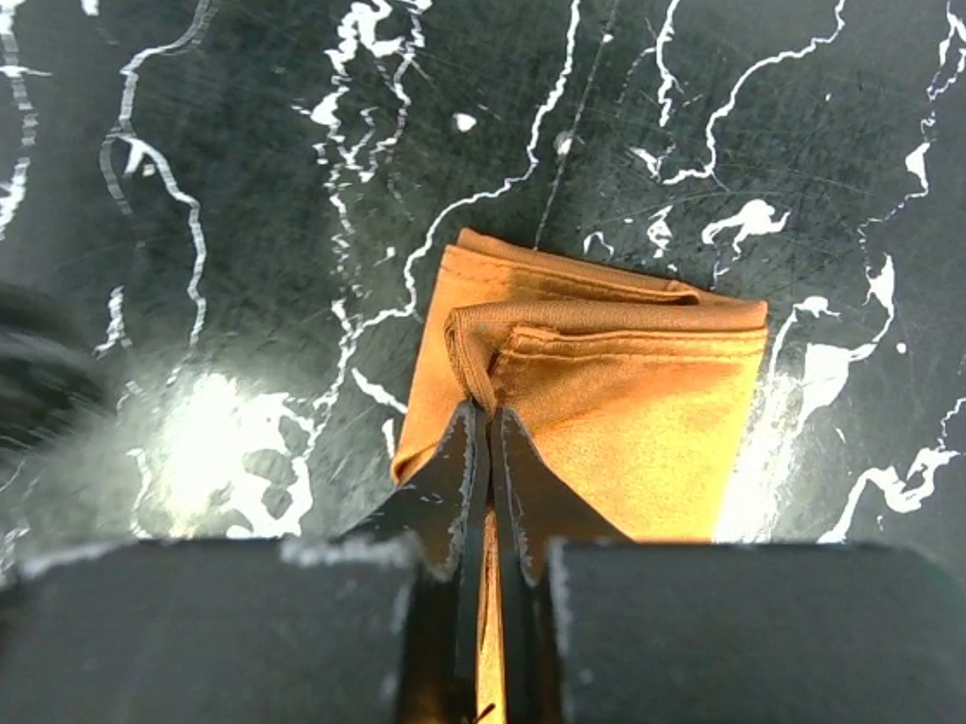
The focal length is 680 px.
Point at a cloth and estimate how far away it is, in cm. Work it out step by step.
Pixel: (626, 372)
Edges: (420, 352), (743, 431)
Span in pixels = sqrt((743 - 420)**2 + (431 - 352)**2) = 333 px
Actual span ~ 8.9 cm
Distance = focal length * actual span / span in pixels = 680 * 8.9 / 333 = 18.2 cm
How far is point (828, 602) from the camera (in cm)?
3.1
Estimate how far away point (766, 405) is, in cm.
19.1
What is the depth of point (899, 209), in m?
0.184
